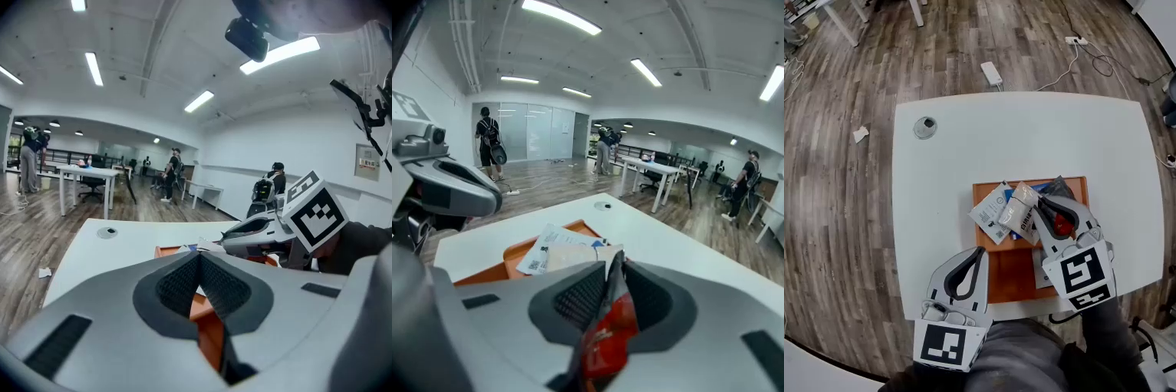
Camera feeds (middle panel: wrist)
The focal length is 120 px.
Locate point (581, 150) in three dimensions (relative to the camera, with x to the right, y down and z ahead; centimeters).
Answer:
(-38.3, -234.8, 625.2)

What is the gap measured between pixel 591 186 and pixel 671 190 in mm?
2172

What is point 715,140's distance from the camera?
3.032 metres

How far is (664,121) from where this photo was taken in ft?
11.195

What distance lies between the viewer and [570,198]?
7.377 feet

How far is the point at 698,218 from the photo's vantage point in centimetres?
165.8

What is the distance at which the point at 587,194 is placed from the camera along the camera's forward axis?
2.428m

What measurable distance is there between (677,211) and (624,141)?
504.2 cm

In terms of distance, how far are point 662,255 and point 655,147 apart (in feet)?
19.544

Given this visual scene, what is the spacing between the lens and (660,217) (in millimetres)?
1689

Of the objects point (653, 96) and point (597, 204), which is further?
point (653, 96)

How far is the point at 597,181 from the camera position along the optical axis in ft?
10.451

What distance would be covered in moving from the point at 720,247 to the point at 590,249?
2096 millimetres

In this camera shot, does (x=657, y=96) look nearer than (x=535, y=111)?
Yes

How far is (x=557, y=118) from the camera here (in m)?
5.047

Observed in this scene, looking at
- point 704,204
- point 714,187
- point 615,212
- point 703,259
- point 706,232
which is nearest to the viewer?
point 703,259

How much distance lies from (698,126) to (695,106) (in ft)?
2.163

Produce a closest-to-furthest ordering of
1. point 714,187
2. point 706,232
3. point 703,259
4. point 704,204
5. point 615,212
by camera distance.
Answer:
point 703,259, point 615,212, point 706,232, point 704,204, point 714,187

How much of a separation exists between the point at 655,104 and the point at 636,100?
80.0 centimetres

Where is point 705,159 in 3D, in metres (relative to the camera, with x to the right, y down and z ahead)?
(5.044, -1.718, 3.743)

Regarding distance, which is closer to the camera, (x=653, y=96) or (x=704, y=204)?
(x=704, y=204)

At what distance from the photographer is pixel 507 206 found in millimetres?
1868

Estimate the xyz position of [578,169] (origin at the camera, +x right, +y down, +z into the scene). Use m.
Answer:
(-0.306, -0.854, 4.065)
